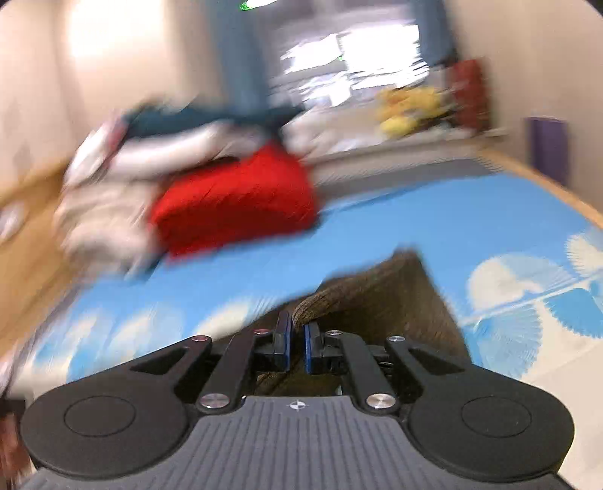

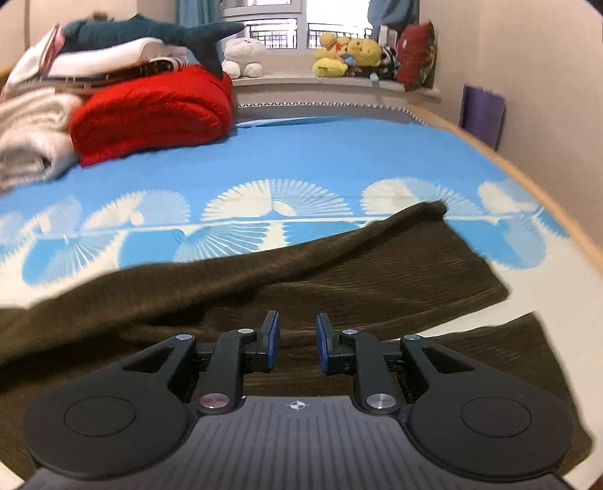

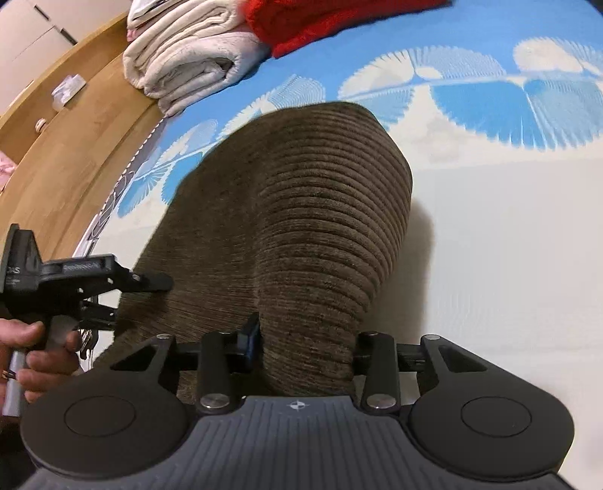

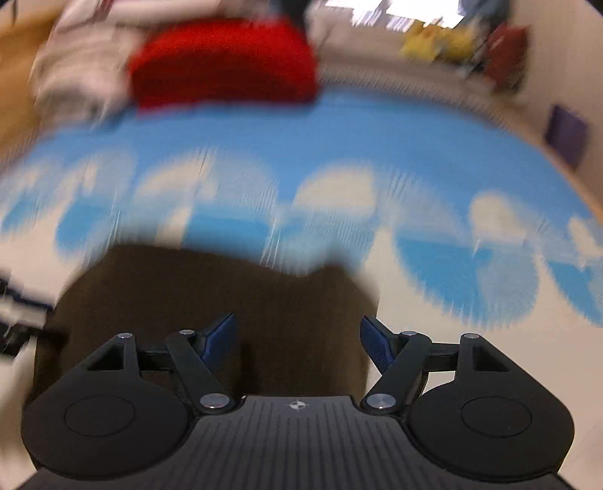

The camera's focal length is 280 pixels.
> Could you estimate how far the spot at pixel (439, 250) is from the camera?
371 mm
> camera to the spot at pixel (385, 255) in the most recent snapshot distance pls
363 mm
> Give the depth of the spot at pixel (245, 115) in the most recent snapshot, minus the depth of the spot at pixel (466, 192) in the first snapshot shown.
-108 mm
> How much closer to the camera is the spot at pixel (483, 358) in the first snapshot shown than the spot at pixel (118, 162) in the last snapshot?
196 mm
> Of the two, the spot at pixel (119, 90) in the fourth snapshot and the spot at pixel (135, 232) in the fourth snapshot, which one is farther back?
the spot at pixel (119, 90) in the fourth snapshot
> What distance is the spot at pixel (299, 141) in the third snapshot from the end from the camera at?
798 mm
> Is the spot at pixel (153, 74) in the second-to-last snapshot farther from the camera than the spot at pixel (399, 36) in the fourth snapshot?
no
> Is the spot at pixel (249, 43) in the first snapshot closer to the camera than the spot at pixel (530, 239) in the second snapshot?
no
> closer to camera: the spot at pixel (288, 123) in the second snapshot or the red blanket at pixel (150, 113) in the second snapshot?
the red blanket at pixel (150, 113) in the second snapshot
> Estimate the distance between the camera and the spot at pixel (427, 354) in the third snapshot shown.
81 mm
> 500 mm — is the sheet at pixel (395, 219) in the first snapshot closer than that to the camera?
no
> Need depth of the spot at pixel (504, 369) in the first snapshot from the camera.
311 mm
